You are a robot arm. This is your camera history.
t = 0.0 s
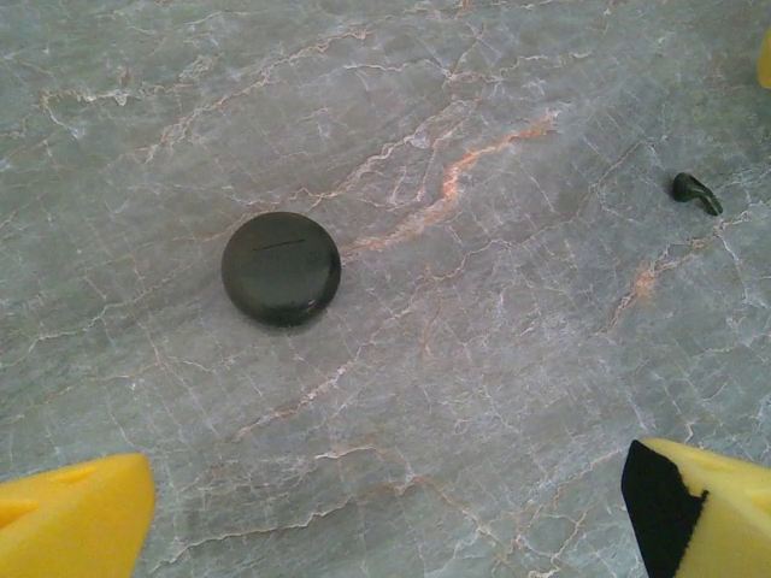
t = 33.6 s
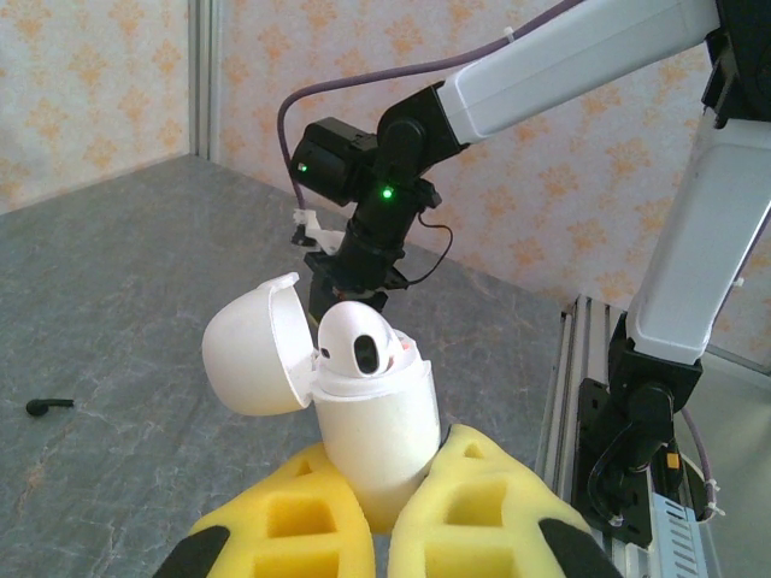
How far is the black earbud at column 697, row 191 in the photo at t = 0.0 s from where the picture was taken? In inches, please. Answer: 10.0
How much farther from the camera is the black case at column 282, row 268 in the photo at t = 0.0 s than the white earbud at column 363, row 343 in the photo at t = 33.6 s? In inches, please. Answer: 4.7
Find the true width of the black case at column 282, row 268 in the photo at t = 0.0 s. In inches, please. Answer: 1.9
